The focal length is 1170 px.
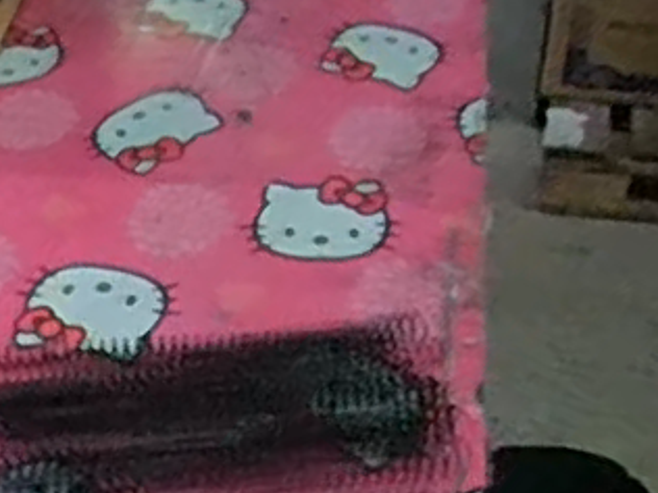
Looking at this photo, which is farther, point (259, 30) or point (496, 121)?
point (496, 121)

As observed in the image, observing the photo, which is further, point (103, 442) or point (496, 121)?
point (496, 121)

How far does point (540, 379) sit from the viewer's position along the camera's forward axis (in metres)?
1.697

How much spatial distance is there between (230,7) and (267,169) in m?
0.187

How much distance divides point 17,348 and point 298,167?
0.214 meters

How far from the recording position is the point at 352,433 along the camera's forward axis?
22.66 inches

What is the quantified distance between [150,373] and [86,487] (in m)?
0.075

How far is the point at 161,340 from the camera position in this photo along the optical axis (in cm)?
62.3

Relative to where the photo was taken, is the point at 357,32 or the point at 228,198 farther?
the point at 357,32

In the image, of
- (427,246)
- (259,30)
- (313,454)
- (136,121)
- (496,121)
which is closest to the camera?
(313,454)

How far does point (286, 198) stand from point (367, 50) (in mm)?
166

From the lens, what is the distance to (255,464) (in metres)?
0.562

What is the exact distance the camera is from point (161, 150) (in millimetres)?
756

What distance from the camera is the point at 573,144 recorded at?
6.491ft

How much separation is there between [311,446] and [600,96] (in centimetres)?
148.6

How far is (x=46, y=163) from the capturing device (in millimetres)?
751

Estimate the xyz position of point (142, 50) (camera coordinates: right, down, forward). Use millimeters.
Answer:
(-135, -141, 847)

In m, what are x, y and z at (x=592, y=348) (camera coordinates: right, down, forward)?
(0.388, 0.151, 1.758)

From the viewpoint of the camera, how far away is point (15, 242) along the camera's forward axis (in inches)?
27.23

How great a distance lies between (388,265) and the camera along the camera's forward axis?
680mm

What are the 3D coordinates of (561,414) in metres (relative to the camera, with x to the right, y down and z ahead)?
(0.333, 0.243, 1.706)

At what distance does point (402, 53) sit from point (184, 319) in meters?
0.286

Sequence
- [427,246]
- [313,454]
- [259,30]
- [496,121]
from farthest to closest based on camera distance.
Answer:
1. [496,121]
2. [259,30]
3. [427,246]
4. [313,454]
